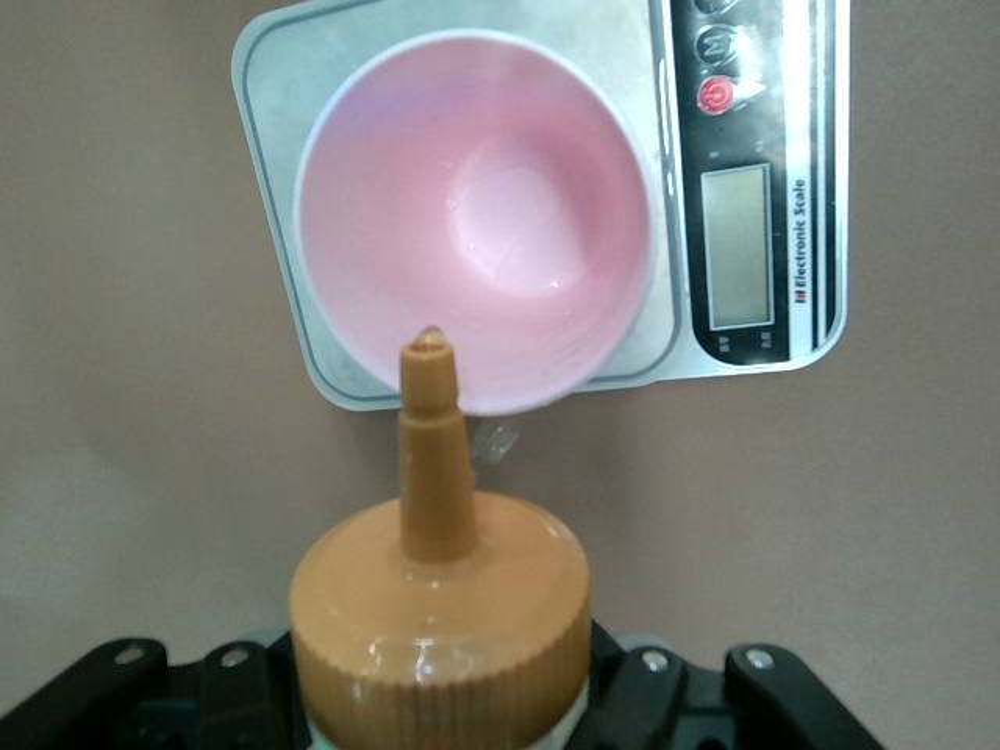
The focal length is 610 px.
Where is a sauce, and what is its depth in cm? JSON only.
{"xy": [439, 608], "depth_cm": 9.9}
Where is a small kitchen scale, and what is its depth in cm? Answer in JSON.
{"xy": [766, 233], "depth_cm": 20.3}
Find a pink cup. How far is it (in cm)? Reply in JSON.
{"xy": [469, 221], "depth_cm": 20.4}
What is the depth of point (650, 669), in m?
0.109
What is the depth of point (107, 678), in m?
0.103
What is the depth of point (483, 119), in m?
0.172
